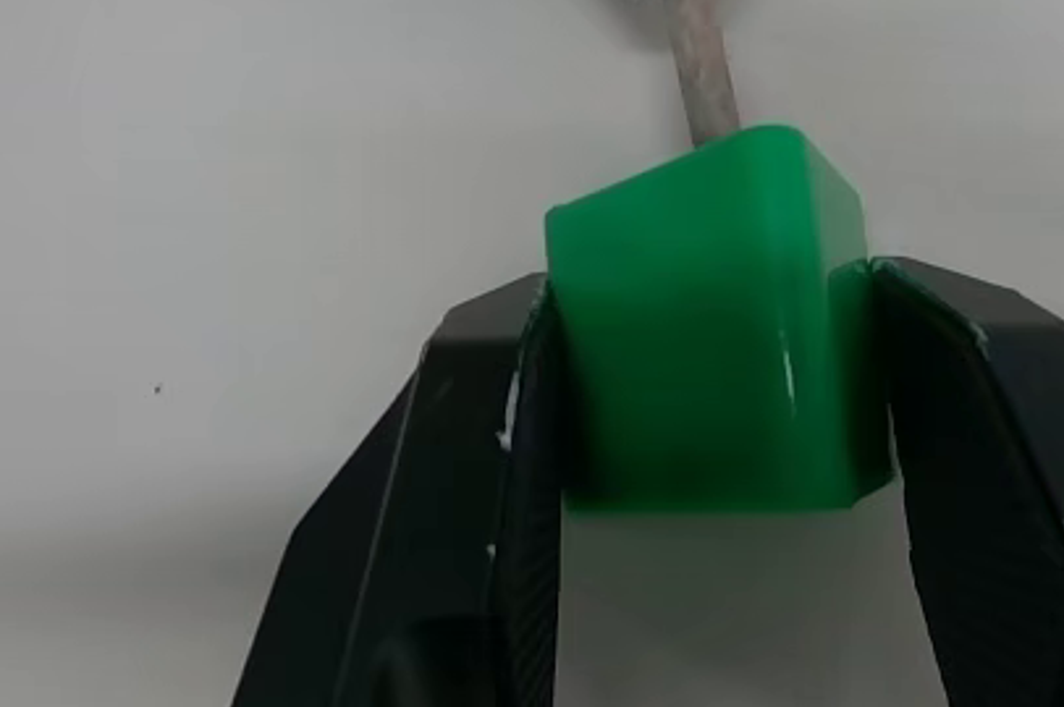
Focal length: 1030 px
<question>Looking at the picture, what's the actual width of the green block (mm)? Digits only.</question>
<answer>25</answer>
